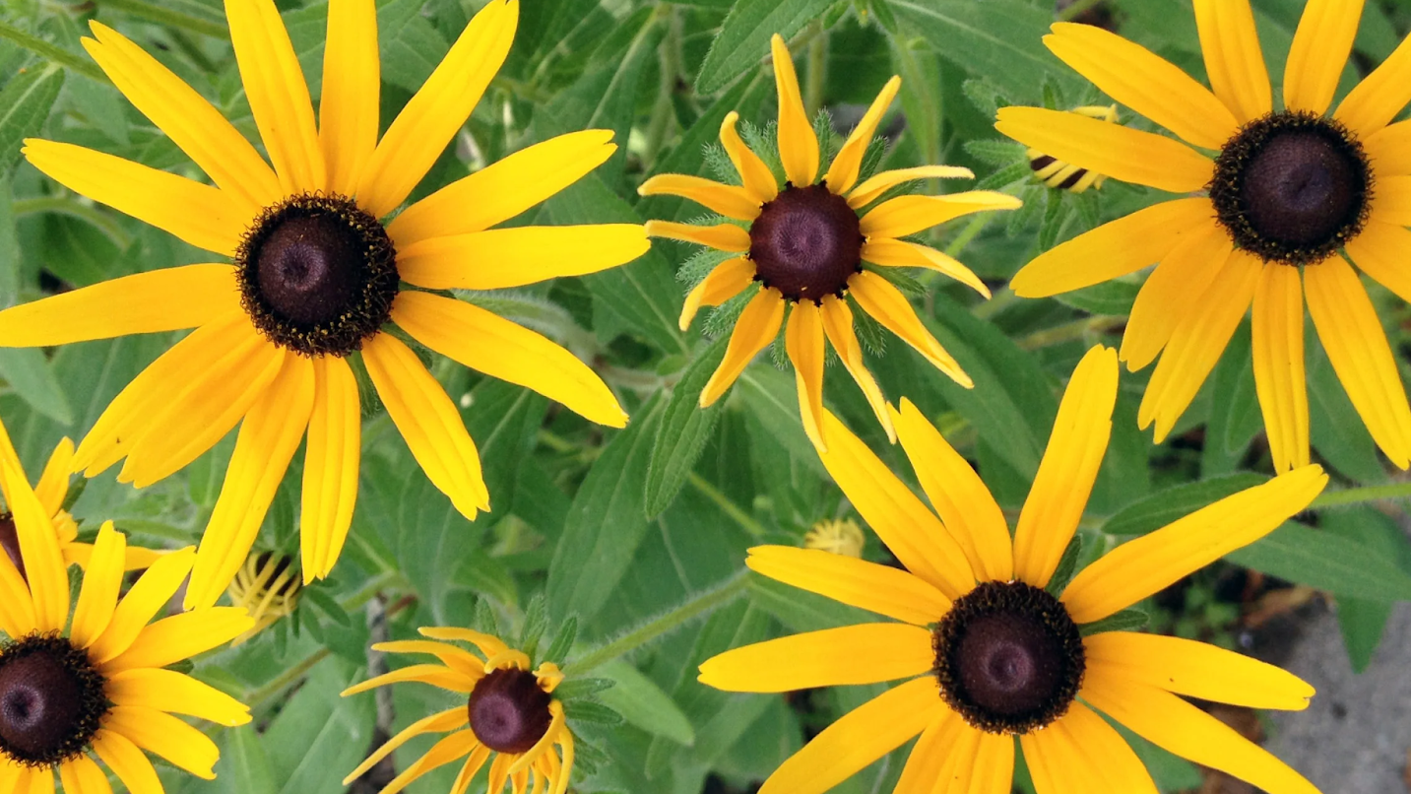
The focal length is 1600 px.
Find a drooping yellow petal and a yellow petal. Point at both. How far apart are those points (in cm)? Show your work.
Drooping yellow petal: at (351, 64), depth ≈ 17.4 cm
Yellow petal: at (1188, 545), depth ≈ 17.9 cm
Offset across the image ≈ 10.6 cm
Depth offset = 17.9 − 17.4 = 0.5 cm
Straight-line distance = √(offset across the image² + depth offset²) = √(10.6² + 0.5²) = 10.6 cm
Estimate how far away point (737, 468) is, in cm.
26.5
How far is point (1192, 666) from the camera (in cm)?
17.9
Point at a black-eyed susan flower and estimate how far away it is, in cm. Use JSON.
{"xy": [1016, 669], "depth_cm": 18.1}
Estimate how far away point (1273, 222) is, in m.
0.187
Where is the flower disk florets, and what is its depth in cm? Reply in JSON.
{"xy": [317, 275], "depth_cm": 17.7}
